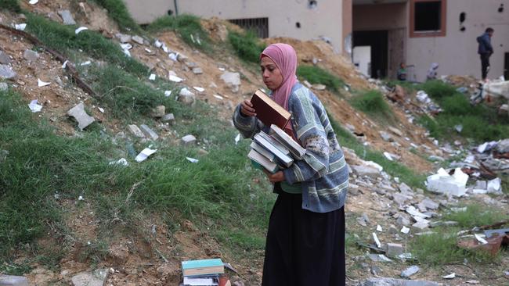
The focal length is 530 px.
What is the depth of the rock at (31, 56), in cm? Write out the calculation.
Opposite edges: (23, 55), (39, 55)
True size ≈ 17.2 cm
Size in the image = 39 - 23 = 16 px
Depth = focal length × true size / size in the image = 530 × 17.2 / 16 = 569.8 cm
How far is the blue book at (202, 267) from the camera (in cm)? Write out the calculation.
Opposite edges: (181, 268), (224, 265)
True size ≈ 28.5 cm
Size in the image = √((224 - 181)² + (268 - 265)²) = 43 px
Depth = focal length × true size / size in the image = 530 × 28.5 / 43 = 351.3 cm
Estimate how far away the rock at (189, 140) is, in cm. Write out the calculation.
Opposite edges: (181, 139), (196, 139)
True size ≈ 16.4 cm
Size in the image = 196 - 181 = 15 px
Depth = focal length × true size / size in the image = 530 × 16.4 / 15 = 579.5 cm
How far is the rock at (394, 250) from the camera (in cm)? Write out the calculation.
Opposite edges: (385, 250), (404, 250)
True size ≈ 16.5 cm
Size in the image = 404 - 385 = 19 px
Depth = focal length × true size / size in the image = 530 × 16.5 / 19 = 460.3 cm
